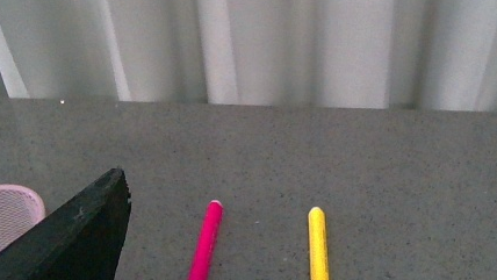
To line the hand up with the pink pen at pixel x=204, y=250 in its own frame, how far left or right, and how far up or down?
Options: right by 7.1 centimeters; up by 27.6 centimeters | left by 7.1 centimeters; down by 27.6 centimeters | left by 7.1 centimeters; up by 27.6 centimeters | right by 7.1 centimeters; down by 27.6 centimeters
left by 7.1 centimeters; down by 27.6 centimeters
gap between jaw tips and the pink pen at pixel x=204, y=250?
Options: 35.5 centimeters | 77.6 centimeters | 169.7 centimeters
35.5 centimeters
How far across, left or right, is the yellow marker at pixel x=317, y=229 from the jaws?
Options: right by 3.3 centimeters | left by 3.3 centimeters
right by 3.3 centimeters
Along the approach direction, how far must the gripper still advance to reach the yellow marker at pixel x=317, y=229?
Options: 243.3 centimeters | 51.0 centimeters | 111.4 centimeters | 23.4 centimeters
23.4 centimeters
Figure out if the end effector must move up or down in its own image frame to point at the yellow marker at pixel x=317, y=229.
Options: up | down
down
